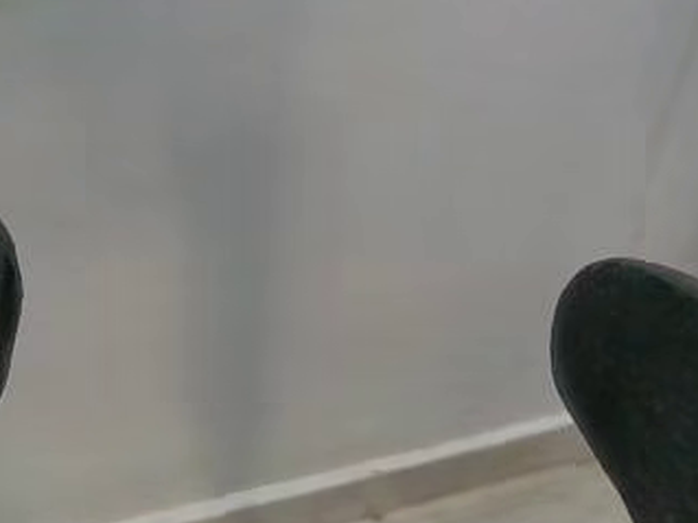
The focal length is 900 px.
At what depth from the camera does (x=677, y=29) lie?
774 millimetres

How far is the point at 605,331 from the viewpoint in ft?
0.33

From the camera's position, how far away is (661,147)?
85.7 cm

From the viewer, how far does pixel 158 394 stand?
2.623 feet

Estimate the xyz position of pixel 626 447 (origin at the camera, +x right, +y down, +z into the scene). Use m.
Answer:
(0.028, 0.019, 0.095)

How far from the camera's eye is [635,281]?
100mm

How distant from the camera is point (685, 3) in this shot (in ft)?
2.48

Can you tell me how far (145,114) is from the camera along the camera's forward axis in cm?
61.1

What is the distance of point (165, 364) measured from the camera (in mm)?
780

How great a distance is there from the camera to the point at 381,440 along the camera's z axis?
977 mm
